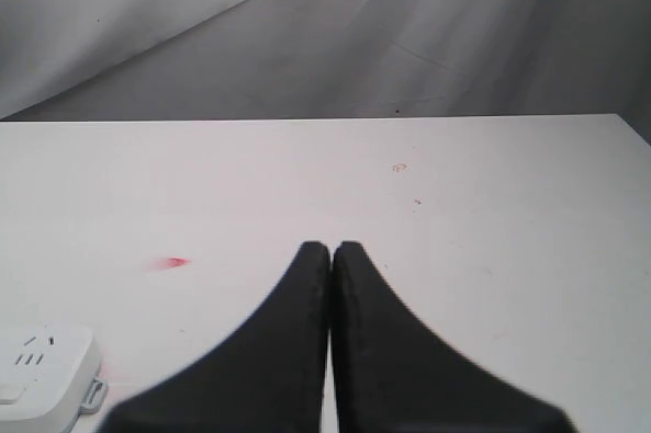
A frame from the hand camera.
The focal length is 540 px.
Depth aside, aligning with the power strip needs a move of 163 millimeters to the left and 154 millimeters down.
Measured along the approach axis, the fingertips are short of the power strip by 147 millimeters.
